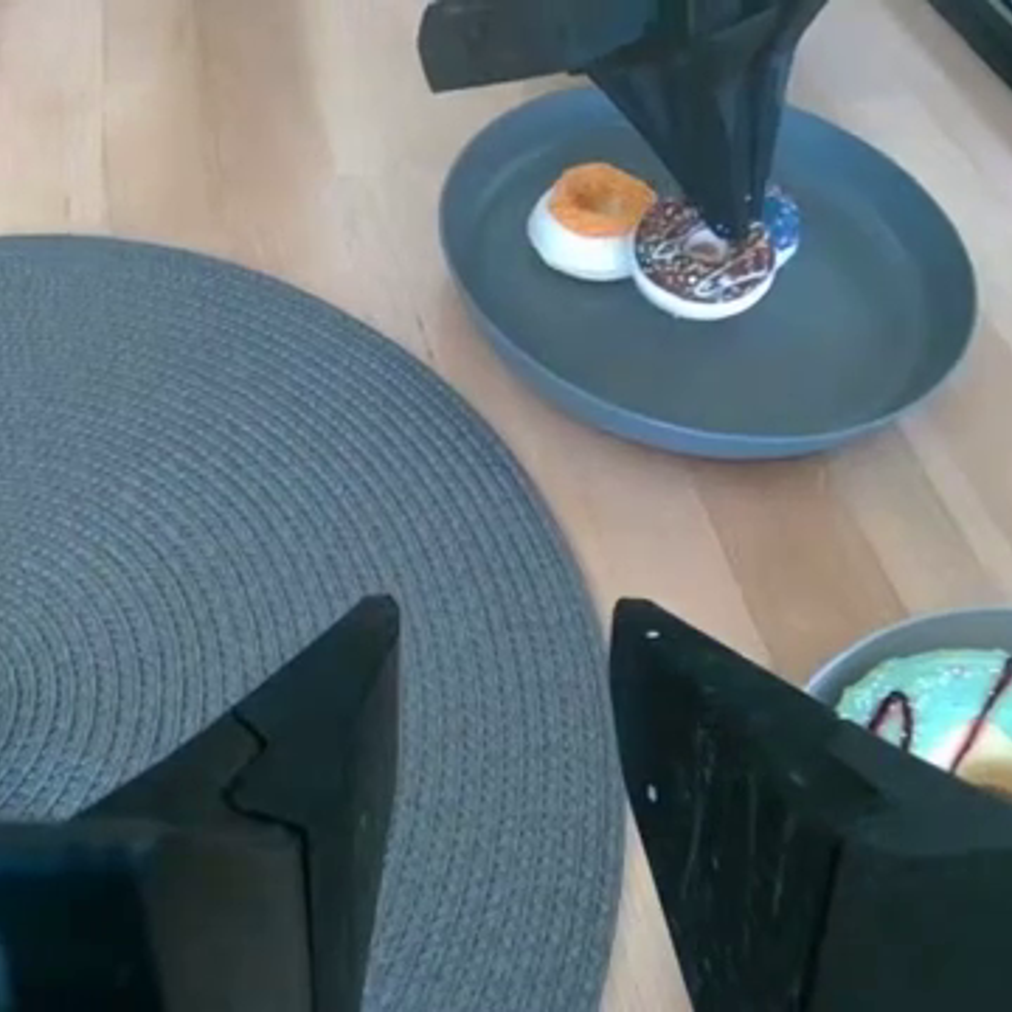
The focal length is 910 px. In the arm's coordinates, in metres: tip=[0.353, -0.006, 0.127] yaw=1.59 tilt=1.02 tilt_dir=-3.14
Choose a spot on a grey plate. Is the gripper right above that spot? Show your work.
Grey plate: at (780, 380)
Where the gripper would land: (460, 932)
Error right in the image ≈ 0.112 m
Error up in the image ≈ 0.176 m
Image right, in the arm's axes = (cos(yaw), sin(yaw)) = (cos(1.59), sin(1.59)) = (-0.019, 1.000)
Image up, in the arm's axes = (-sin(yaw), cos(yaw)) = (-1.000, -0.019)
Move = error right × image right + error up × image up = 0.112 × (-0.019, 1.000) + 0.176 × (-1.000, -0.019) = (-0.178, 0.109) m
Target = tip + move = (0.353, -0.006) + (-0.178, 0.109) = (0.175, 0.103) m
Length of the move = √((-0.178)² + 0.109²) = 0.209 m
Lined up (within 0.02 m)? 0.209 ≥ 0.02, so no
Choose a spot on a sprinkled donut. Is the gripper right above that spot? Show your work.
Sprinkled donut: at (698, 276)
Where the gripper would land: (460, 932)
Error right in the image ≈ 0.083 m
Error up in the image ≈ 0.203 m
Image right, in the arm's axes = (cos(yaw), sin(yaw)) = (cos(1.59), sin(1.59)) = (-0.019, 1.000)
Image up, in the arm's axes = (-sin(yaw), cos(yaw)) = (-1.000, -0.019)
Move = error right × image right + error up × image up = 0.083 × (-0.019, 1.000) + 0.203 × (-1.000, -0.019) = (-0.205, 0.079) m
Target = tip + move = (0.353, -0.006) + (-0.205, 0.079) = (0.148, 0.073) m
Length of the move = √((-0.205)² + 0.079²) = 0.220 m
Lined up (within 0.02 m)? 0.220 ≥ 0.02, so no
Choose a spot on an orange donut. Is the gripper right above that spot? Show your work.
Orange donut: at (600, 200)
Where the gripper would land: (460, 932)
Error right in the image ≈ 0.053 m
Error up in the image ≈ 0.239 m
Image right, in the arm's axes = (cos(yaw), sin(yaw)) = (cos(1.59), sin(1.59)) = (-0.019, 1.000)
Image up, in the arm's axes = (-sin(yaw), cos(yaw)) = (-1.000, -0.019)
Move = error right × image right + error up × image up = 0.053 × (-0.019, 1.000) + 0.239 × (-1.000, -0.019) = (-0.240, 0.048) m
Target = tip + move = (0.353, -0.006) + (-0.240, 0.048) = (0.113, 0.042) m
Length of the move = √((-0.240)² + 0.048²) = 0.245 m
Lined up (within 0.02 m)? 0.245 ≥ 0.02, so no
